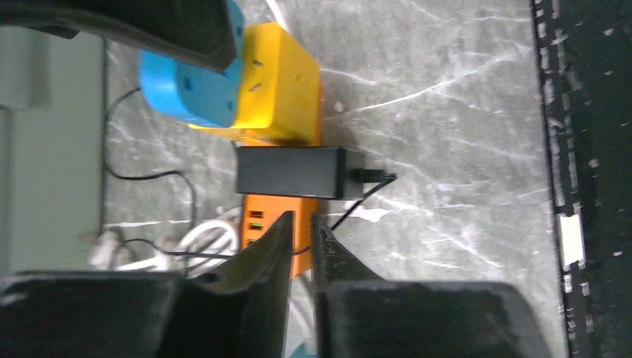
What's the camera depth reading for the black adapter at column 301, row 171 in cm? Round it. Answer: 18 centimeters
